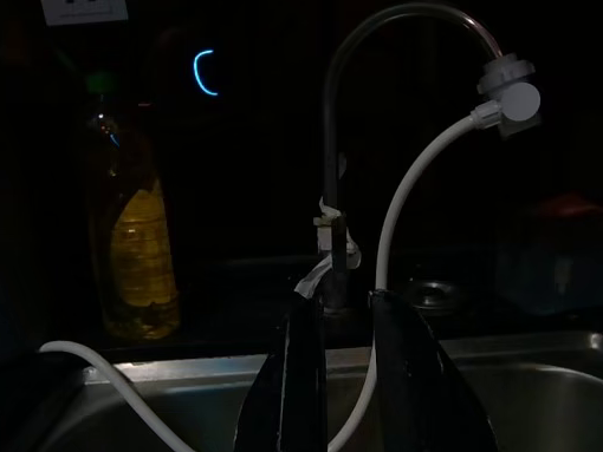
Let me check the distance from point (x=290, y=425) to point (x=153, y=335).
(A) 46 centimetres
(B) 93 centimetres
(A) 46 centimetres
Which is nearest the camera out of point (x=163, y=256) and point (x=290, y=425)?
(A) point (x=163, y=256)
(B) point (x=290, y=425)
(B) point (x=290, y=425)
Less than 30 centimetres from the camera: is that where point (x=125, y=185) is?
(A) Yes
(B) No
(B) No
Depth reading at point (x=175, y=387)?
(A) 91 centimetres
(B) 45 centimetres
(B) 45 centimetres
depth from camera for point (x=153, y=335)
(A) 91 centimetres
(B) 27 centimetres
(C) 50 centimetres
(C) 50 centimetres
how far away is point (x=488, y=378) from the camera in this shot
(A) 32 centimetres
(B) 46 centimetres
(B) 46 centimetres
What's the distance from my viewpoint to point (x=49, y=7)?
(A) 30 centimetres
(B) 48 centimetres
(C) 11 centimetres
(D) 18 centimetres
(B) 48 centimetres
